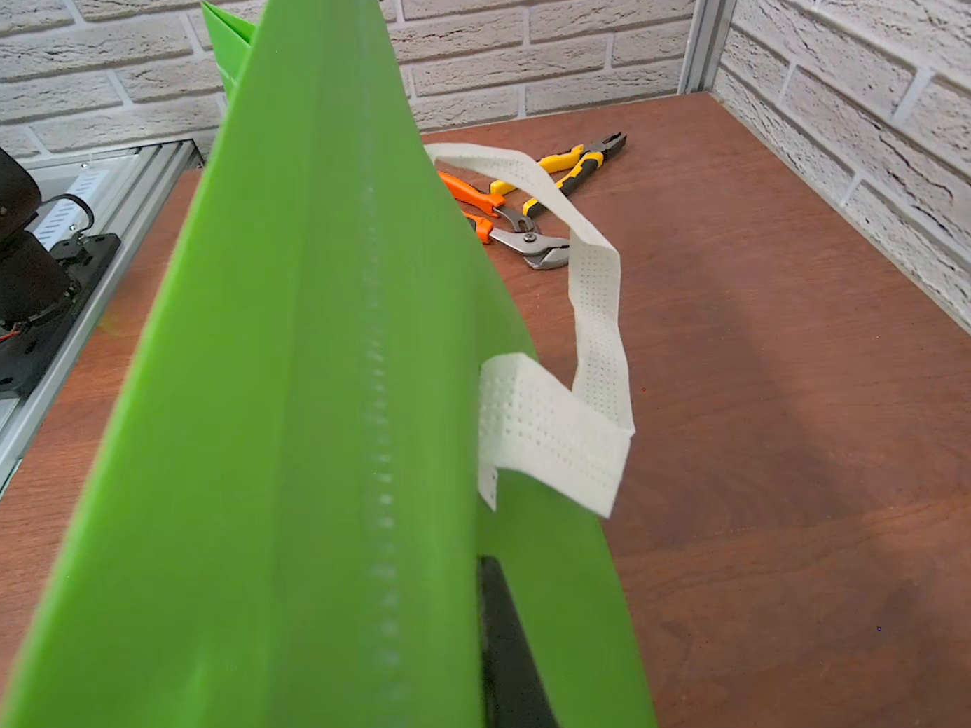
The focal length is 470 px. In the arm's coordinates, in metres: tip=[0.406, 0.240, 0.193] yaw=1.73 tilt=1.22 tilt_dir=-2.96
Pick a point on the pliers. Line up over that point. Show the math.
Pliers: at (520, 228)
Going straight down, the gripper lands at: (495, 710)
Offset right in the picture: about 0.037 m
Offset up in the picture: about 0.344 m
Picture right, in the arm's axes = (cos(yaw), sin(yaw)) = (cos(1.73), sin(1.73)) = (-0.159, 0.987)
Picture up, in the arm's axes = (-sin(yaw), cos(yaw)) = (-0.987, -0.159)
Move = offset right * picture right + offset up * picture up = 0.037 * (-0.159, 0.987) + 0.344 * (-0.987, -0.159) = (-0.345, -0.018) m
New position = tip + move = (0.406, 0.240) + (-0.345, -0.018) = (0.061, 0.222) m
Length of the move = sqrt((-0.345)^2 + (-0.018)^2) = 0.345 m
Lined up before the move (within 0.02 m)? 0.345 >= 0.02, so no
